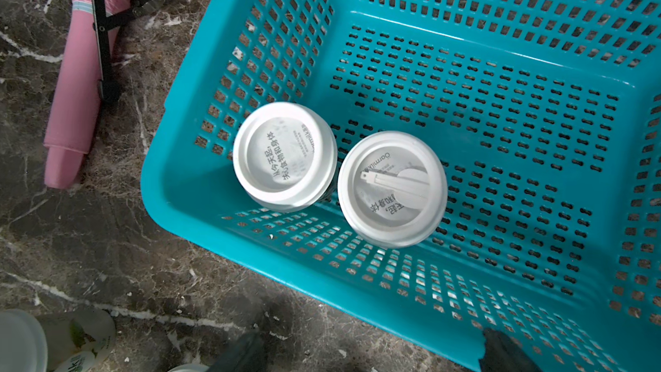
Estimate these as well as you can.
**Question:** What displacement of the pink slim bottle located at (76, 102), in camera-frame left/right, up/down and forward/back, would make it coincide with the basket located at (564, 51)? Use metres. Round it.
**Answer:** 0.46 metres to the right / 0.03 metres up / 0.04 metres back

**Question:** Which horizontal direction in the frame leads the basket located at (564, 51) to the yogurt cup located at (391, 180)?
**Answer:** Left

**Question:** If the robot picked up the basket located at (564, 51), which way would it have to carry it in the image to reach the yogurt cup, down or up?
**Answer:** Down

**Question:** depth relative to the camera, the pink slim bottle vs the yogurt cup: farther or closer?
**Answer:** Farther

